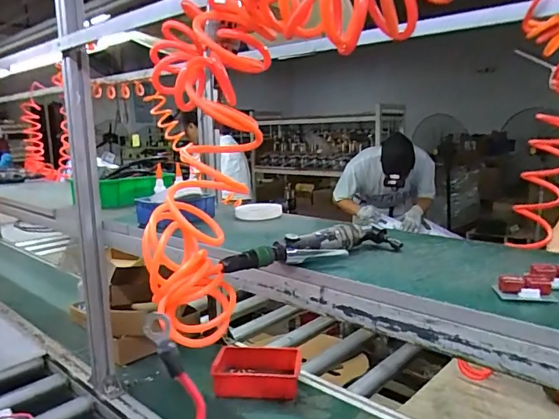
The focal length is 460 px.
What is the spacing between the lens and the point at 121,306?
1.145 m

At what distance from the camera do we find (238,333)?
1392 mm

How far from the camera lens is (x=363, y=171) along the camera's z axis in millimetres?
2344

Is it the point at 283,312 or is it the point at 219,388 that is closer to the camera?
the point at 219,388

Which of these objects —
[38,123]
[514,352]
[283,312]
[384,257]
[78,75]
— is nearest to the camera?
[514,352]

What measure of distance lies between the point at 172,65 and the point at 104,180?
1.998 ft

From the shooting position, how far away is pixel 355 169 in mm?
2376

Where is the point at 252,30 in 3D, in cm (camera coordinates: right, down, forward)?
(-2.9, -19.5, 49.9)

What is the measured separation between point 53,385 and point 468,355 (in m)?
1.018

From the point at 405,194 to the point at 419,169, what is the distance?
0.182 m

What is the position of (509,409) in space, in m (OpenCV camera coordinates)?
(0.464, 0.404, 0.927)

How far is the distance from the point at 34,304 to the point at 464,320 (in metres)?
1.476

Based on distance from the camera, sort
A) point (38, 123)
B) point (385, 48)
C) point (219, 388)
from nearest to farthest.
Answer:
point (219, 388), point (38, 123), point (385, 48)

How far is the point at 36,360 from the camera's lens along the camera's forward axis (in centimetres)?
119.1

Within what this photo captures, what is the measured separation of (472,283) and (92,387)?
87.1cm

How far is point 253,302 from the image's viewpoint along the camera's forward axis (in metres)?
1.460

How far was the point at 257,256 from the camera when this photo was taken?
1.937 feet

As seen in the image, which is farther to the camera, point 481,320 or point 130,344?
point 130,344

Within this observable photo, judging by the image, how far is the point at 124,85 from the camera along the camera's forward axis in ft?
4.470

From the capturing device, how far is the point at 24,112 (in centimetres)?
181.8

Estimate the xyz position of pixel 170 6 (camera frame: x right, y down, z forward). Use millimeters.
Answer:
(-142, -265, 600)

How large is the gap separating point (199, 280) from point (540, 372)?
384 mm
